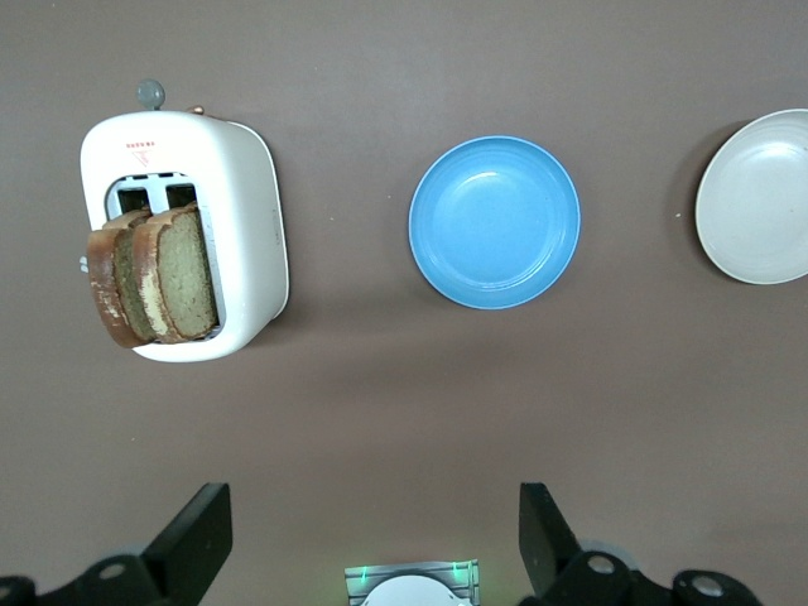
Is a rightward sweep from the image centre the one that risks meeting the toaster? no
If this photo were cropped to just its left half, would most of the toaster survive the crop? yes
